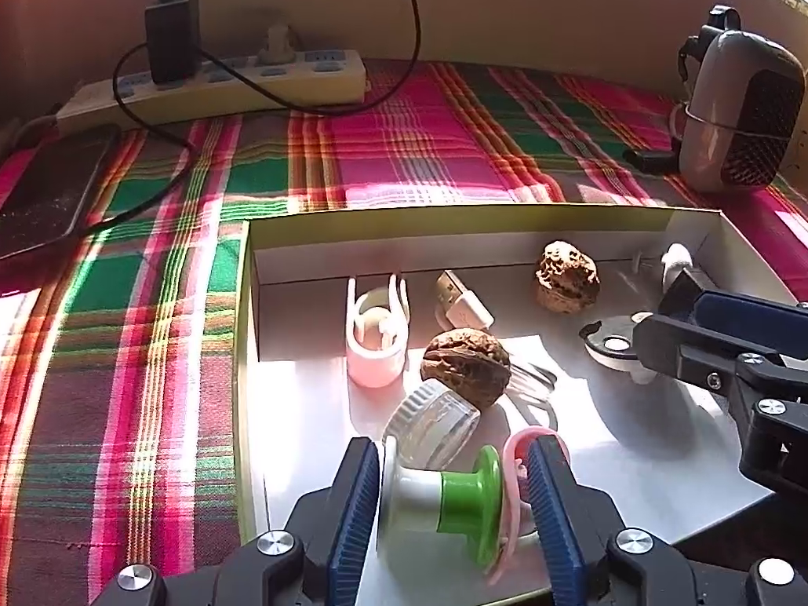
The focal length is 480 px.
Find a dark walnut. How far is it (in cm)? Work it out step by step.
Position in the image: (471, 363)
Endpoints: (430, 342), (506, 384)
Span in the image = sqrt((506 - 430)**2 + (384 - 342)**2) = 87 px
Actual span ~ 2.9 cm
Depth = focal length * actual span / span in the image = 480 * 2.9 / 87 = 16.0 cm
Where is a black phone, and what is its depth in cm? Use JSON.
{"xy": [52, 192], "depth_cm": 20.7}
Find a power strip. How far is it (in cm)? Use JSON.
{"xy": [318, 75], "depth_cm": 31.6}
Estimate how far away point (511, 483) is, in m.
0.131
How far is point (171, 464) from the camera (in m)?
0.138
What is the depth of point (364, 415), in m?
0.162
